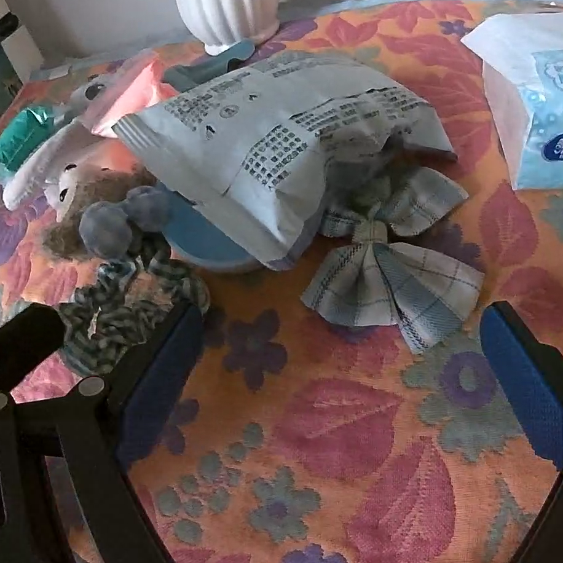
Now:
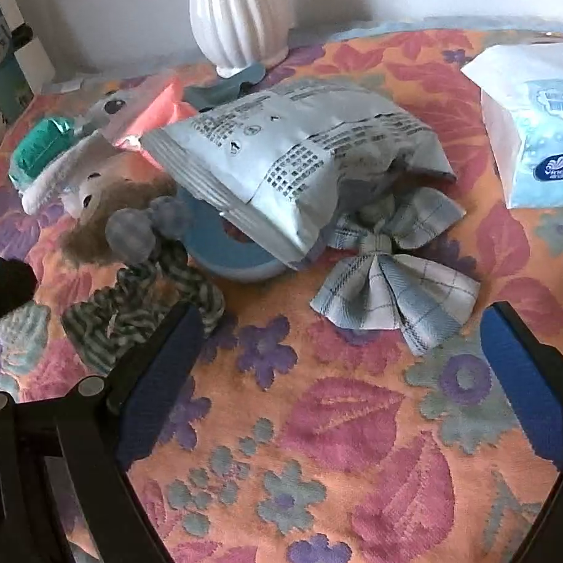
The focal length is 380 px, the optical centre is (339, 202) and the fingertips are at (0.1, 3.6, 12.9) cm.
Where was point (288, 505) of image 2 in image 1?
[281, 514]
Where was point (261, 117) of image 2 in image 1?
[239, 97]
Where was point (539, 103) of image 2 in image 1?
[547, 76]
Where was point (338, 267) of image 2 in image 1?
[330, 257]
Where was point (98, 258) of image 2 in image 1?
[75, 255]
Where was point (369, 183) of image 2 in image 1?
[362, 165]
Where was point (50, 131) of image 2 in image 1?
[28, 122]
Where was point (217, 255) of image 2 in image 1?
[199, 247]
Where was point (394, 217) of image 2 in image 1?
[390, 201]
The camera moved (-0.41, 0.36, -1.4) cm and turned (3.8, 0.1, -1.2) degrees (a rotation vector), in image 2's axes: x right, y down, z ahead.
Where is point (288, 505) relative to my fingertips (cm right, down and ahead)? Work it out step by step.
Match in image 1: (281, 514)
Lens distortion: too large to triangulate
Estimated depth ≈ 10.2 cm
Right of the camera ≈ -1.8 cm
Down from the camera ≈ 10.8 cm
Offset = (right, down, depth) − fingertips = (-1.8, 10.8, 10.2) − (0.1, 3.6, 12.9) = (-1.9, 7.2, -2.7) cm
Between the fingers? no
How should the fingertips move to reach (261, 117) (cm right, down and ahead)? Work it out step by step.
Match in image 1: (239, 97)
Lens distortion: too large to triangulate
Estimated depth ≈ 14.2 cm
Right of the camera ≈ -3.0 cm
Down from the camera ≈ -3.3 cm
Offset = (right, down, depth) − fingertips = (-3.0, -3.3, 14.2) − (0.1, 3.6, 12.9) = (-3.1, -6.9, 1.3) cm
Between the fingers? no
